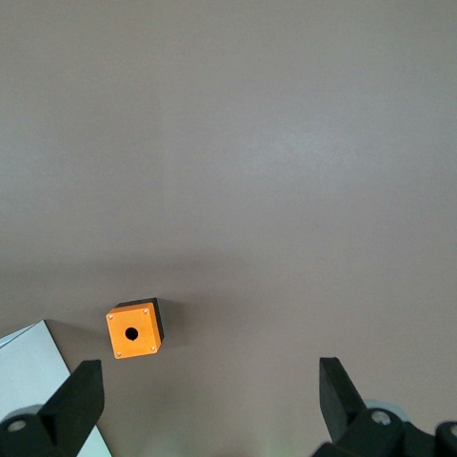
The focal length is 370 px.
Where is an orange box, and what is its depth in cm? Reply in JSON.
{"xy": [134, 321], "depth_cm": 59.5}
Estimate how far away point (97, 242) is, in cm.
64.6
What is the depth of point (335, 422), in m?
0.127
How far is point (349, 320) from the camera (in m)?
0.653
